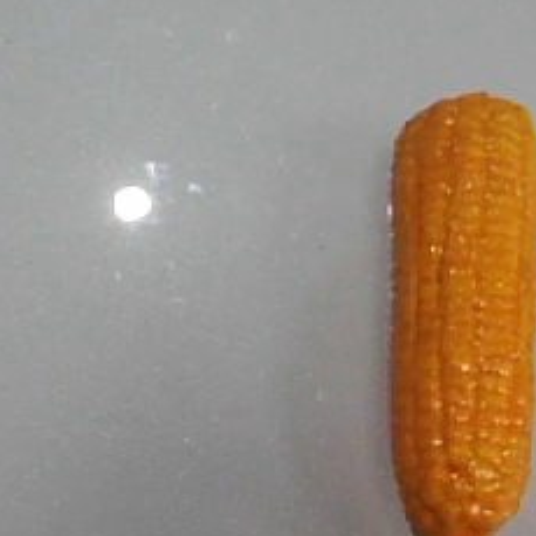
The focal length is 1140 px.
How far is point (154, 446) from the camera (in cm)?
33.1
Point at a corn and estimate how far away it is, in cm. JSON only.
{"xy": [469, 171], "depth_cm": 31.0}
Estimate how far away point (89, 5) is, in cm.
38.6
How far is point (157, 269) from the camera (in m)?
0.35
